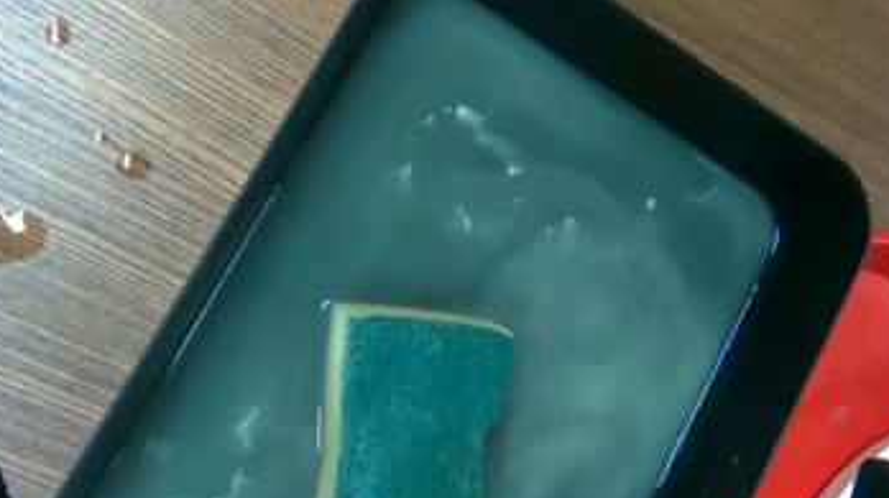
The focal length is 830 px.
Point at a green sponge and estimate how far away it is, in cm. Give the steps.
Pixel: (417, 379)
Edge pixels: (323, 457), (480, 478)
Size in the image = sqrt((480 - 323)^2 + (478 - 457)^2) = 158 px
True size: about 4.8 cm
Depth = focal length * true size / size in the image = 830 * 4.8 / 158 = 25.2 cm
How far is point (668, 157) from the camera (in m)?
0.305
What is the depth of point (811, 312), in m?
0.281
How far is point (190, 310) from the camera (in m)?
0.258
